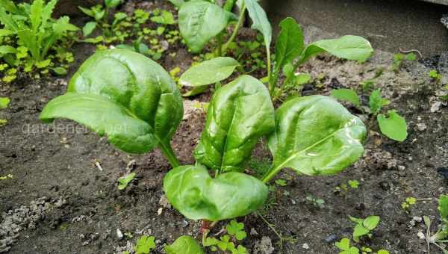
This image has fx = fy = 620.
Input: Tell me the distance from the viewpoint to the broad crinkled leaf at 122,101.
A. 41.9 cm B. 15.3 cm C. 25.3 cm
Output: A
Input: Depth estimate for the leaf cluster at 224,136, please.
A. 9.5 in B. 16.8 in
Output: B
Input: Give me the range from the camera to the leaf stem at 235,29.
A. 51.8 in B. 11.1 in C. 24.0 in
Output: C
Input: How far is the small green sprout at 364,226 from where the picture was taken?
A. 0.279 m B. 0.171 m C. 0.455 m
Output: C
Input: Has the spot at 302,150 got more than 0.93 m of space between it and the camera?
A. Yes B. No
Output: B
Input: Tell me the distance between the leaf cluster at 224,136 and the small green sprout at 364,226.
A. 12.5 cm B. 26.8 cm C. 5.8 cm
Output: A
